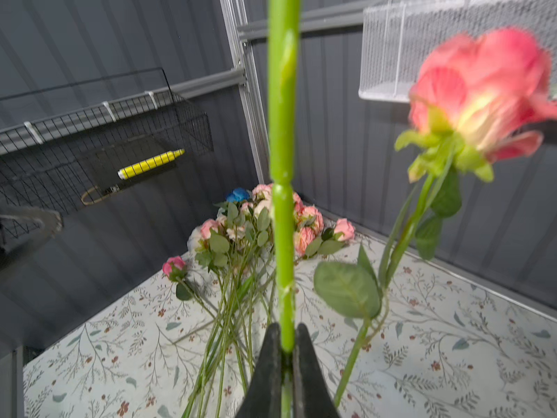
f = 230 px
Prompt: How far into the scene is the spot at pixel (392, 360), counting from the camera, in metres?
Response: 0.391 m

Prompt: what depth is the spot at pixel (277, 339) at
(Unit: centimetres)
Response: 8.2 cm

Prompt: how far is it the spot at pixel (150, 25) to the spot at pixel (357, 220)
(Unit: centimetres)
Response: 67.1 cm

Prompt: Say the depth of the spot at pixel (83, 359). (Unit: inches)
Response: 19.4 in

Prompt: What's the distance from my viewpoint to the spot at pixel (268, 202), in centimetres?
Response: 63.3 cm

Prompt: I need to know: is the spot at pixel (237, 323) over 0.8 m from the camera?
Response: Nope

